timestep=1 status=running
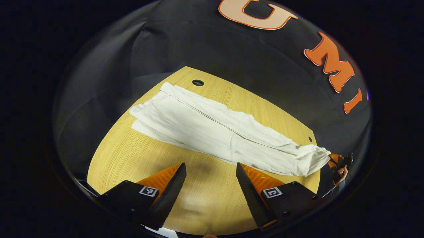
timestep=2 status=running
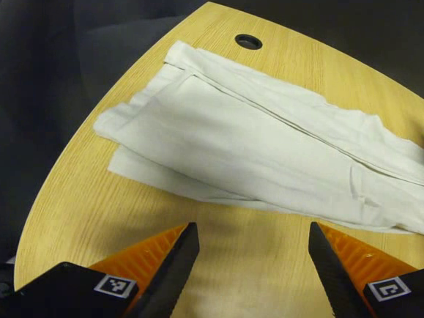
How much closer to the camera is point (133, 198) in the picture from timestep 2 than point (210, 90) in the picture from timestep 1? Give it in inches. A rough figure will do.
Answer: 7
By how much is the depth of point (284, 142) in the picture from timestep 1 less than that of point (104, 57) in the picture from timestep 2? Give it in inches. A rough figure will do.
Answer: 4
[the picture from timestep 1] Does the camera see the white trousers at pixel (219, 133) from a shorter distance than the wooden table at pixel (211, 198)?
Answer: no
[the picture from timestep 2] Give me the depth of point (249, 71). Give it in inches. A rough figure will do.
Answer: 10
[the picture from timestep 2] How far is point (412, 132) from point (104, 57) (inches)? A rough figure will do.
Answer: 23
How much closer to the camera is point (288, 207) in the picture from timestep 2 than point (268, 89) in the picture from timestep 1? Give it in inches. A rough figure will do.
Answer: 8
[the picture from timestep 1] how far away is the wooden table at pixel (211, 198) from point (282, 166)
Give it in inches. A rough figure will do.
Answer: 8
